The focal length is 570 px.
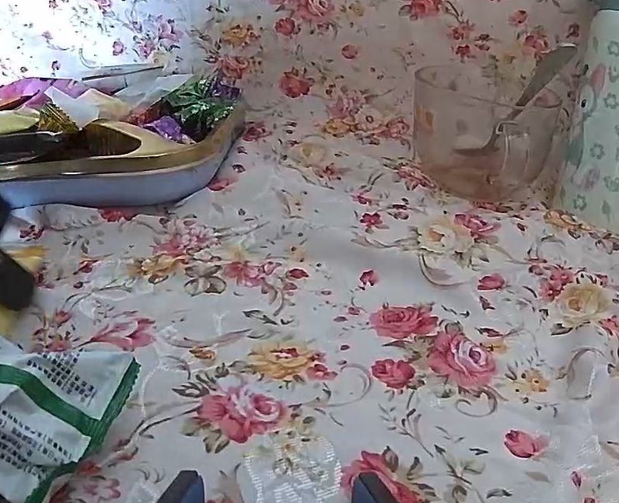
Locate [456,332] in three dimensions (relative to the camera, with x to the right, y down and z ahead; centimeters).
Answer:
(6.2, 3.3, 23.6)

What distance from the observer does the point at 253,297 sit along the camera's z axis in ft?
0.844

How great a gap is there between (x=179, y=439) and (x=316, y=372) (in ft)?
0.195

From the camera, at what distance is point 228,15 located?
0.455 m

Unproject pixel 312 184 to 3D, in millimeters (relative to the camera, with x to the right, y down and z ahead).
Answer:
(2, -42, 363)

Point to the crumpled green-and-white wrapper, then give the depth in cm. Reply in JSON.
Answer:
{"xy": [33, 420], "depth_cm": 15.4}

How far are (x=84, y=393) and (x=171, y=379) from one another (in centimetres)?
4.2

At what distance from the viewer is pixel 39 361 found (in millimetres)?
165

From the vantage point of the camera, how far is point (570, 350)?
22.9 centimetres

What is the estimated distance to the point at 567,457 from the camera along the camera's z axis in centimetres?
17.6

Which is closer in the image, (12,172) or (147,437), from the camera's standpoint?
(147,437)

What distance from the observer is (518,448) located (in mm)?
182

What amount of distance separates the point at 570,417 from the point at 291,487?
0.106 metres

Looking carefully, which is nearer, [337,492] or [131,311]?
[337,492]

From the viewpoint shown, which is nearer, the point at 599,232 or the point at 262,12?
the point at 599,232

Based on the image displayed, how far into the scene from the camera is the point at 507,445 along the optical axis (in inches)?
7.22

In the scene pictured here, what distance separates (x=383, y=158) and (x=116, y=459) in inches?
12.06

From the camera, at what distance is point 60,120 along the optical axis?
0.338 meters
